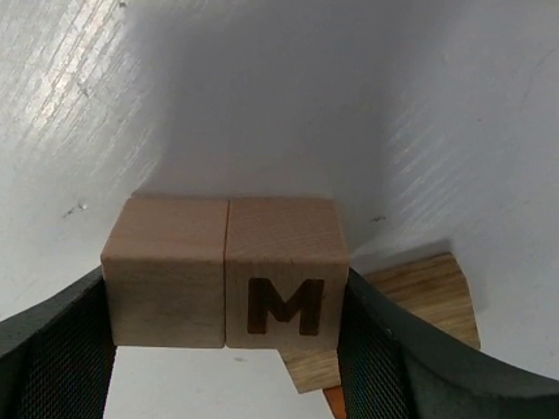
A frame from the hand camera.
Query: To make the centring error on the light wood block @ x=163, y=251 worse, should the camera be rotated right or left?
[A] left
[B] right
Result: B
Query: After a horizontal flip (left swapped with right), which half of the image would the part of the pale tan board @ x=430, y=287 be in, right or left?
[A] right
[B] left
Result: B
